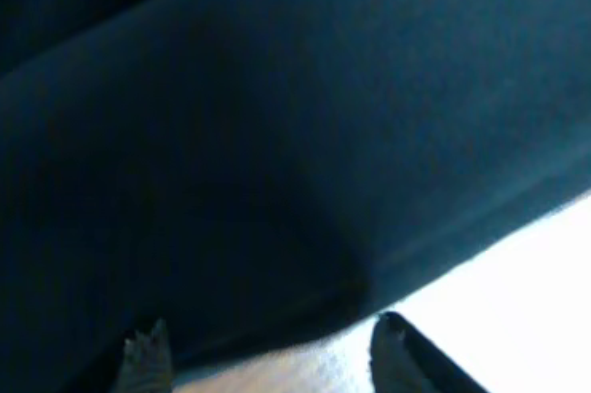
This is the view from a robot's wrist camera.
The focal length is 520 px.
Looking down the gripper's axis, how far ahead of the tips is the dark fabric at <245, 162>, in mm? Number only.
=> 42
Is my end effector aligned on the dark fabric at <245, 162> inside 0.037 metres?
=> yes
